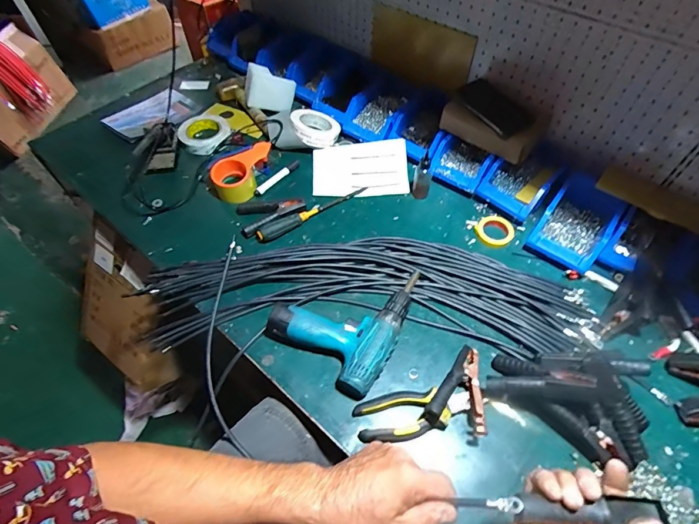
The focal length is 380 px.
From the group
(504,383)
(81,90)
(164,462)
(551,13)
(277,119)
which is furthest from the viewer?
(81,90)

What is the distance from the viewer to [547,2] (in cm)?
66.6

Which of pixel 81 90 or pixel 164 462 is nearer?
pixel 164 462

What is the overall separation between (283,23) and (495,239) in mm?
782

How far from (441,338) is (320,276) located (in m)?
0.238

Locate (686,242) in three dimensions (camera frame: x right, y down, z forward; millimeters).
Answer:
(605, -34, 682)

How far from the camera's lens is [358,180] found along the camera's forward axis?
863 mm

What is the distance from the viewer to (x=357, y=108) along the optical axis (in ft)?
2.987

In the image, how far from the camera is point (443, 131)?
0.815 m

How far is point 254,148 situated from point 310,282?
33.7cm

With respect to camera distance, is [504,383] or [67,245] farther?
[67,245]

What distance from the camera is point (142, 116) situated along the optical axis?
3.223ft

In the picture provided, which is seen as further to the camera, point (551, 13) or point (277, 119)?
point (277, 119)

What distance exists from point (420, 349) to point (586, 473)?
303 mm

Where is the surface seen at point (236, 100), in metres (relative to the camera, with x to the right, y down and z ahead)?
(-0.295, -0.419, 0.988)

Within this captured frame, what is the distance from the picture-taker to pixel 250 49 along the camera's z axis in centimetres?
105.2

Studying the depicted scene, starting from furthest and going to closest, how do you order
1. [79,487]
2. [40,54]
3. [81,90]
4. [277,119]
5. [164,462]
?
[81,90] → [40,54] → [277,119] → [164,462] → [79,487]

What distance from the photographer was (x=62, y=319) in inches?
55.21

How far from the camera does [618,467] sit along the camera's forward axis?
365 mm

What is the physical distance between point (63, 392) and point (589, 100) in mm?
1882

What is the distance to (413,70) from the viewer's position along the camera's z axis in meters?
1.086

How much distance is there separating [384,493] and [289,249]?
464 millimetres

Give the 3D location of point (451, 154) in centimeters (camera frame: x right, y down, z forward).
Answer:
(23.1, -24.2, 85.9)
